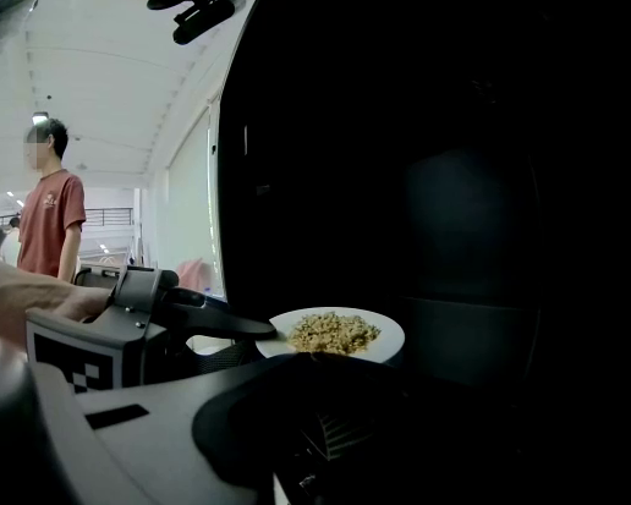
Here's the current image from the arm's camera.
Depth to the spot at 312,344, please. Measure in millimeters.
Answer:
154 millimeters.
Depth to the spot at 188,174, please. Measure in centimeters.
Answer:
188.3 centimeters.
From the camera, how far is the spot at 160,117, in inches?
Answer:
71.8 inches.
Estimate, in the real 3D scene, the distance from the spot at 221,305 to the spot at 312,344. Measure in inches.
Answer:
3.5 inches.
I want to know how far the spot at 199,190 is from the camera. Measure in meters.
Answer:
1.682 meters.
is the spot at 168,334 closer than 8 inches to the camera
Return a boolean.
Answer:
True
